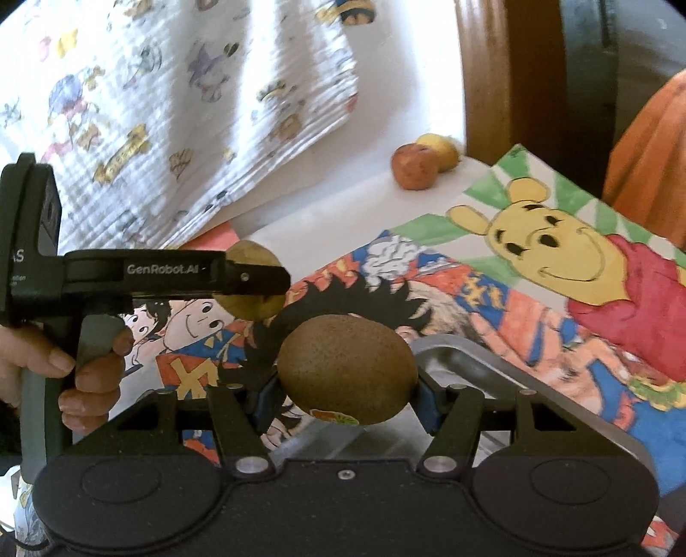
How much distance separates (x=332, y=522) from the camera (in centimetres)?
4.2

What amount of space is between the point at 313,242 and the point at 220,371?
0.180m

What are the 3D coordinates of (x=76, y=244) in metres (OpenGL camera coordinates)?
(-0.279, 0.053, -0.241)

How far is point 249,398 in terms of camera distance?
98mm

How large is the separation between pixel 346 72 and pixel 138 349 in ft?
1.260

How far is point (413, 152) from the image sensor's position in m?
0.380

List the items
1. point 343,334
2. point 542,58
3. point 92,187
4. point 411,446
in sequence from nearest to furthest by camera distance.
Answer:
point 343,334, point 411,446, point 92,187, point 542,58

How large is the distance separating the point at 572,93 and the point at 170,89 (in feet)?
2.019

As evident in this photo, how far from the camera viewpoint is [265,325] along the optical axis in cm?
26.9

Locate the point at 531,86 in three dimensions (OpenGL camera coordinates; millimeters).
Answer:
(268, 303, -333)

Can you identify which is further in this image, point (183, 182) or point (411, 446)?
point (183, 182)

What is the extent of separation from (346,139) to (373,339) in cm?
35.8

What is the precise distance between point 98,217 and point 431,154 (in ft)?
1.321

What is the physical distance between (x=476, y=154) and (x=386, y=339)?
0.420 m

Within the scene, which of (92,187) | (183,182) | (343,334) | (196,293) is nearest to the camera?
(343,334)

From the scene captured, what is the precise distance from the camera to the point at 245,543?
3.6 cm

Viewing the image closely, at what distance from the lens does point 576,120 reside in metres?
0.408

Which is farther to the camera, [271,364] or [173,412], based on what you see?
[271,364]

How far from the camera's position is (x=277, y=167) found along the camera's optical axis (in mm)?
342

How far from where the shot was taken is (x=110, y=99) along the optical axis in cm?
19.2

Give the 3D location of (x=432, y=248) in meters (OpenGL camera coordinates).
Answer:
(0.084, 0.046, -0.304)

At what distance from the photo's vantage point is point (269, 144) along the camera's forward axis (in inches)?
12.50
